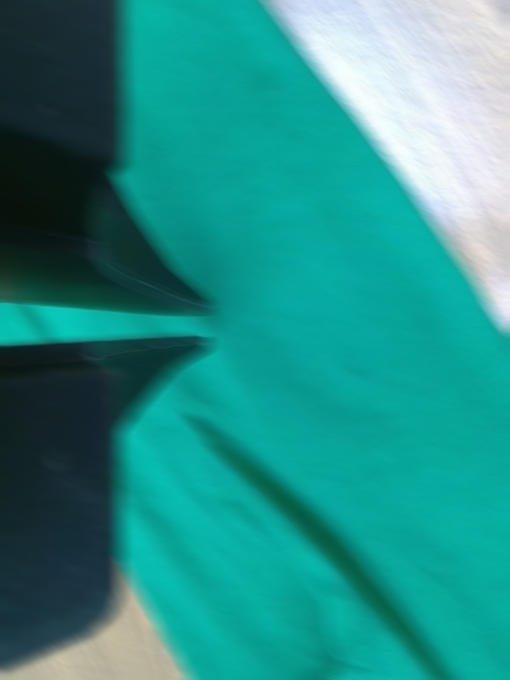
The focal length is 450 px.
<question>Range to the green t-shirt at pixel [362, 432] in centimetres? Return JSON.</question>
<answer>{"result_cm": 16.0}</answer>
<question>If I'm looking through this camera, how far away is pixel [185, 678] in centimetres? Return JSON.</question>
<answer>{"result_cm": 21.8}</answer>
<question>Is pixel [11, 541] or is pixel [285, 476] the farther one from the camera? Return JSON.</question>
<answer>{"result": "pixel [285, 476]"}</answer>
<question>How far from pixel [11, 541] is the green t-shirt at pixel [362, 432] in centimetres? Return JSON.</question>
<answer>{"result_cm": 14.3}</answer>
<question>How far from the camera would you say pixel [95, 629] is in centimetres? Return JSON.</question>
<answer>{"result_cm": 3.3}</answer>
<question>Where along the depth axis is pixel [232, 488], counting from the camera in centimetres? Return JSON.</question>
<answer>{"result_cm": 18.6}</answer>
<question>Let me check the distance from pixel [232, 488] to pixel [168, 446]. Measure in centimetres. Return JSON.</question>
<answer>{"result_cm": 3.4}</answer>
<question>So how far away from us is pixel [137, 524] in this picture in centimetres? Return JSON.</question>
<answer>{"result_cm": 21.0}</answer>
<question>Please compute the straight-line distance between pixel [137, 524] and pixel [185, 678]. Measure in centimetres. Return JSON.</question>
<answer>{"result_cm": 8.3}</answer>
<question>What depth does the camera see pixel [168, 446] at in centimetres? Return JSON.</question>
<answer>{"result_cm": 19.7}</answer>
